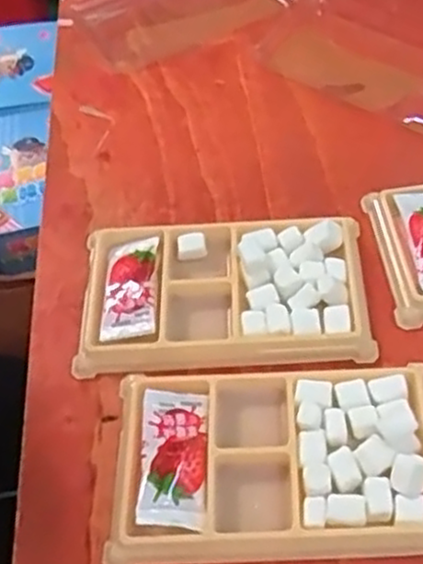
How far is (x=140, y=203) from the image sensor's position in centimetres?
39.6

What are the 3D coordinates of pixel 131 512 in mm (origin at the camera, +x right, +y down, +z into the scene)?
(-31, 90, 296)

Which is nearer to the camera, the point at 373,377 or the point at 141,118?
the point at 373,377

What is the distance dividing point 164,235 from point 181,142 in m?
0.07

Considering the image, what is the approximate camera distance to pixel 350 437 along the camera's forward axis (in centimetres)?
30.8

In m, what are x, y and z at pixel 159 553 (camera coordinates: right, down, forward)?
(-0.020, 0.105, 0.295)

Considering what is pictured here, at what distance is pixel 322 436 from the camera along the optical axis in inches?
12.11

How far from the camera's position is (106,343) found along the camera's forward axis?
0.34m

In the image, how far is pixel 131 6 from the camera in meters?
0.49

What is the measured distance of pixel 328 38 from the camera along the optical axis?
18.79 inches

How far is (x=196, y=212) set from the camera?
1.274ft

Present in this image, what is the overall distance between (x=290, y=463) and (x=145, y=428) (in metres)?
0.06

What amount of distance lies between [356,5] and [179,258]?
224 millimetres

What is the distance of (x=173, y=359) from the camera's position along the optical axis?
0.34m

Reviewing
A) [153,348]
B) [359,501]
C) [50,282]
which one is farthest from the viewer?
[50,282]

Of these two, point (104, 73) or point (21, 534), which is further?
point (104, 73)

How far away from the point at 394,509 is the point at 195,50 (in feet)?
1.00

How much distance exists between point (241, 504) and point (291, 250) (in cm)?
12.2

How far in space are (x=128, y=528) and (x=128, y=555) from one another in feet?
0.04

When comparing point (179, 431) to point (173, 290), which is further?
point (173, 290)

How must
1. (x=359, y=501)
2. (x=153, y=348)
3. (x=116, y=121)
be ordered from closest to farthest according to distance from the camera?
(x=359, y=501)
(x=153, y=348)
(x=116, y=121)

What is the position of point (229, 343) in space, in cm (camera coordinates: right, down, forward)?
(0.8, 2.8, 33.1)

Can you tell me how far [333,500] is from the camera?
29.5 cm
